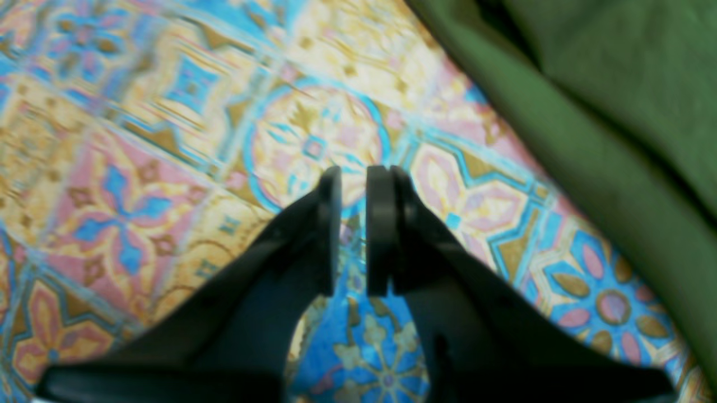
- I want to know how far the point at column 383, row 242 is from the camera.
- Estimated at 3.7 in.
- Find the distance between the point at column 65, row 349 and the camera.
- Looks like 6.7 in.
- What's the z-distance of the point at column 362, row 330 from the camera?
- Around 6.4 in.
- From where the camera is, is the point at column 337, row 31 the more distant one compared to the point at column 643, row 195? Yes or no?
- Yes
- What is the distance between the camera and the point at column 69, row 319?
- 6.8 in or so.
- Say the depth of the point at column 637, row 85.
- Its depth is about 6.1 in.
